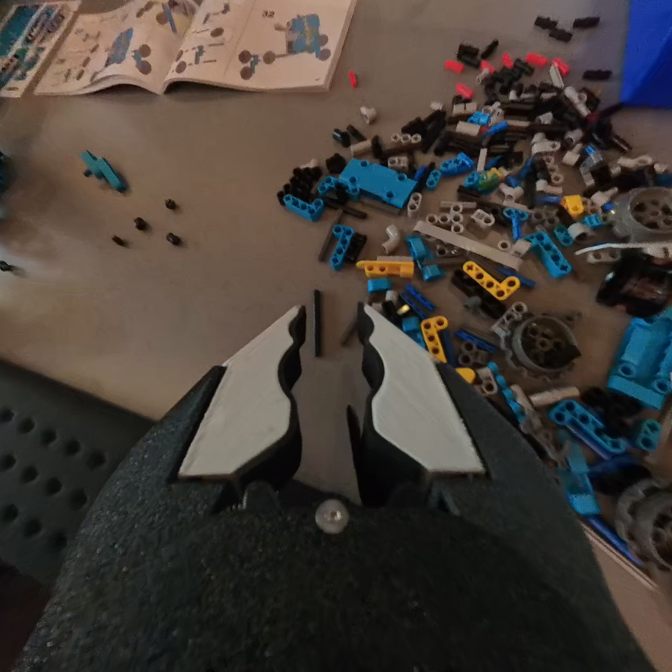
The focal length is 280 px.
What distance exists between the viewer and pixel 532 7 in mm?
236

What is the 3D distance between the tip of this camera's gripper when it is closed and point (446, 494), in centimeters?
10.8

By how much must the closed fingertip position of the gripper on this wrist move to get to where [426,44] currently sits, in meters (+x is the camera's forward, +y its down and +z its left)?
(0.095, -0.240, -0.080)

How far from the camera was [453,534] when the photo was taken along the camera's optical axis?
0.049 metres

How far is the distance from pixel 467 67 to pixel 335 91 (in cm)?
11.0

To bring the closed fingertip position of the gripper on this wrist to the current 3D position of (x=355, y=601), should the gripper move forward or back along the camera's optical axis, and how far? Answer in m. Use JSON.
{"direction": "back", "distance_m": 0.110}

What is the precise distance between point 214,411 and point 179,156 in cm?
29.0

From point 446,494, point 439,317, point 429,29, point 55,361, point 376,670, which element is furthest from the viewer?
point 429,29

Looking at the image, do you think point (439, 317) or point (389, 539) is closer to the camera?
point (389, 539)

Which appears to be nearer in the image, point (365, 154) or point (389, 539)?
point (389, 539)

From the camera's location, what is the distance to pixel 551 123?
19.3 cm

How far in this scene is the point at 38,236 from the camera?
0.886 ft

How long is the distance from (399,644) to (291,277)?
196 millimetres

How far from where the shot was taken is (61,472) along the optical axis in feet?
0.580

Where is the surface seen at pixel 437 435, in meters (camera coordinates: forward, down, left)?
(0.071, 0.025, -0.025)

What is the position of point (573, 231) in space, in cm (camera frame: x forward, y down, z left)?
(17.0, -6.3, -14.3)

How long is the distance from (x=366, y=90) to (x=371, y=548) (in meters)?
0.319

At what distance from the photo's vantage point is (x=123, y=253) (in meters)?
0.245

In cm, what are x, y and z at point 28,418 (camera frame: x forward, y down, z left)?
(19.3, 5.7, 21.1)

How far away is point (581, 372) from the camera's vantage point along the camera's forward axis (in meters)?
0.159

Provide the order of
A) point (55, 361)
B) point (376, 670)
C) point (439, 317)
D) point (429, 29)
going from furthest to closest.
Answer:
point (429, 29), point (55, 361), point (439, 317), point (376, 670)

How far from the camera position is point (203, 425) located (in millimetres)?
73

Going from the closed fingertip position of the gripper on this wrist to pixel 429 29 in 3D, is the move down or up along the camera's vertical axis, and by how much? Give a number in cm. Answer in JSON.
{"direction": "up", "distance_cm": 25.7}

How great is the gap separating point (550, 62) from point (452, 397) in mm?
298

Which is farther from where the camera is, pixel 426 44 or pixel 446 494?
pixel 426 44

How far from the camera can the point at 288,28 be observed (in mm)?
280

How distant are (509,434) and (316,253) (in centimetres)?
17.5
